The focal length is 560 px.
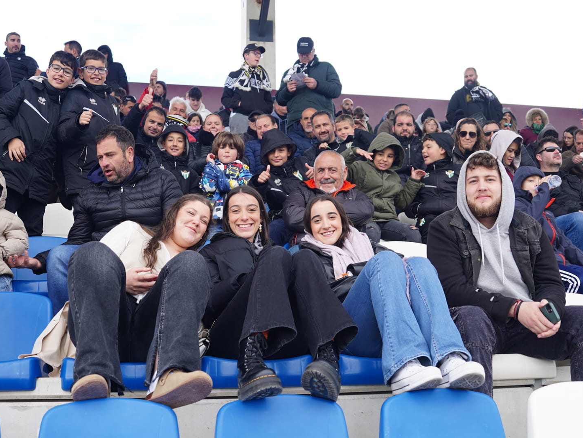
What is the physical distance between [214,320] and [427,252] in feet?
3.17

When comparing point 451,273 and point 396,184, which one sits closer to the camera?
point 451,273

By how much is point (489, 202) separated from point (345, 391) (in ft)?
3.40

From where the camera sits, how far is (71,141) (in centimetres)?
381

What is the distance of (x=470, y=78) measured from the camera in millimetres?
7160

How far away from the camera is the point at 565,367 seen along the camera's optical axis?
249 centimetres

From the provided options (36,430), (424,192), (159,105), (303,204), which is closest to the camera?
(36,430)

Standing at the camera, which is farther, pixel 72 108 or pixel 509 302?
pixel 72 108

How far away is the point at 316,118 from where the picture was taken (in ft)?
16.7

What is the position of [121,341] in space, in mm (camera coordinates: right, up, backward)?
(-621, -448, -2057)

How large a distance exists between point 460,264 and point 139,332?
134 centimetres

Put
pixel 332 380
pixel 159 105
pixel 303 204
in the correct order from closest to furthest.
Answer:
pixel 332 380
pixel 303 204
pixel 159 105

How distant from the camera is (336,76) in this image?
6.05m

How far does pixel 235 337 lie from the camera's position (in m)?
2.10

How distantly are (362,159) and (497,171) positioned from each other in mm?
2042

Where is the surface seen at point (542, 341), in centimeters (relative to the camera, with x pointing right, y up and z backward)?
(101, -49, -227)

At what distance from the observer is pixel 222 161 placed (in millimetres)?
4042

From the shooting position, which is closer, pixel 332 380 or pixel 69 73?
pixel 332 380

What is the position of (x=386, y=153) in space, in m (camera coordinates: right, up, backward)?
(0.75, 0.51, -4.43)

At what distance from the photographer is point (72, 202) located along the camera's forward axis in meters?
3.84

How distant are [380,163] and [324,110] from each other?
47.5 inches

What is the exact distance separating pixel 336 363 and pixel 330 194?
212cm

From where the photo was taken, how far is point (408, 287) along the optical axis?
208cm
